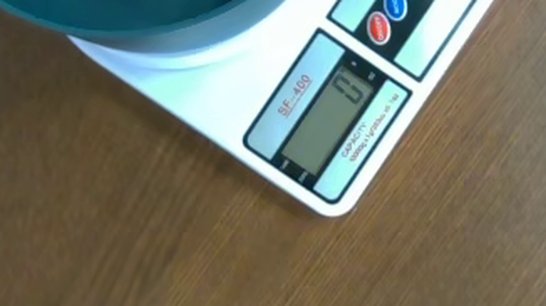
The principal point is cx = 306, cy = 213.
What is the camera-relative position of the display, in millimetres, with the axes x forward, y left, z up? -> (265, -20, 58)
